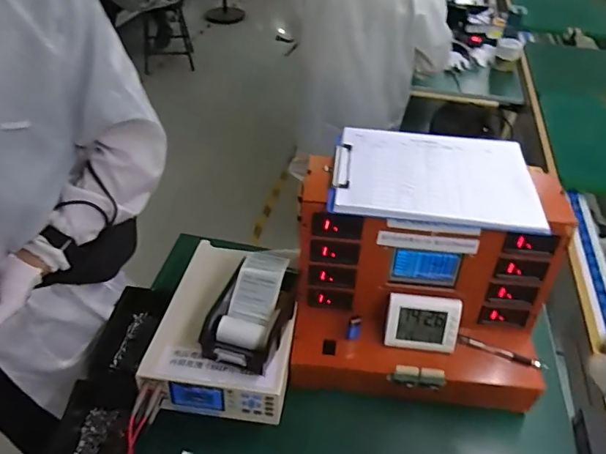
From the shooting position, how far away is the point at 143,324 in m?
0.873

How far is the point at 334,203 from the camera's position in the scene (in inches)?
26.40

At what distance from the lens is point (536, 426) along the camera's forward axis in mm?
761

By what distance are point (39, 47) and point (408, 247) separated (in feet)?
1.857

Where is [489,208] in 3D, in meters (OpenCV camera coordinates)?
(0.269, -0.027, 0.665)

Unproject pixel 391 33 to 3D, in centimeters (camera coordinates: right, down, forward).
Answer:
(25.6, -56.2, 133.8)

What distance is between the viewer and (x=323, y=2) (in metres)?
1.371

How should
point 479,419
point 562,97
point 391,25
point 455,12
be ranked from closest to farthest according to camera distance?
point 479,419, point 391,25, point 562,97, point 455,12

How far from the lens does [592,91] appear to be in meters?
1.726

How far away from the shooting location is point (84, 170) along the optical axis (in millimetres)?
713

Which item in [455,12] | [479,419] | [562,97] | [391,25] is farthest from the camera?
[455,12]

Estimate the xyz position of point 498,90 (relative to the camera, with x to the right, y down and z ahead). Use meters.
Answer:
(0.758, -0.531, 1.793)

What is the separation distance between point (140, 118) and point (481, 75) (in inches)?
61.41

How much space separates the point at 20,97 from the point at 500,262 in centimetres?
70.4

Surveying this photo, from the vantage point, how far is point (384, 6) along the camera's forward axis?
1.295 m

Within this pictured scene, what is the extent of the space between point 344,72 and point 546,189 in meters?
0.706

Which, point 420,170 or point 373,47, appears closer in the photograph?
point 420,170

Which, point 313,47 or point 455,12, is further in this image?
point 455,12

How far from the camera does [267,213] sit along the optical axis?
2294 millimetres

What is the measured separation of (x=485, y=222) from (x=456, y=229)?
0.143ft

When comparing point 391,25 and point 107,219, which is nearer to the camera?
point 107,219

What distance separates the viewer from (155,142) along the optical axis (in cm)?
71.5

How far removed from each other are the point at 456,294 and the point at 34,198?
64.5 cm
